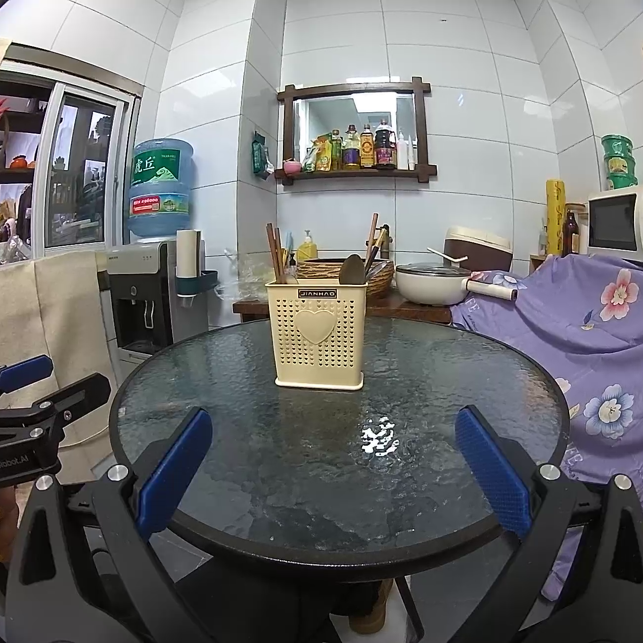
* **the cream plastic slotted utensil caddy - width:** 132 millimetres
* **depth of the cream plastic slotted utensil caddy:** 425 millimetres
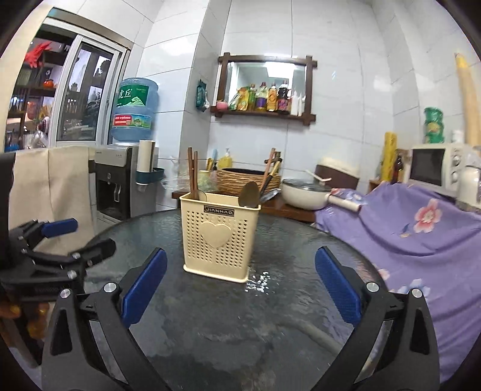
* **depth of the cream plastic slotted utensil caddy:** 318 millimetres
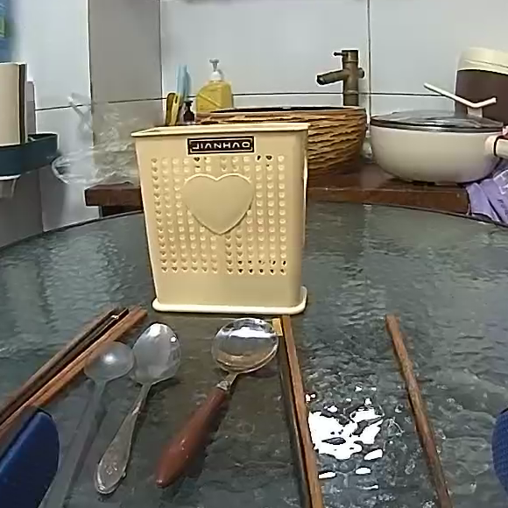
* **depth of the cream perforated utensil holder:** 431 millimetres
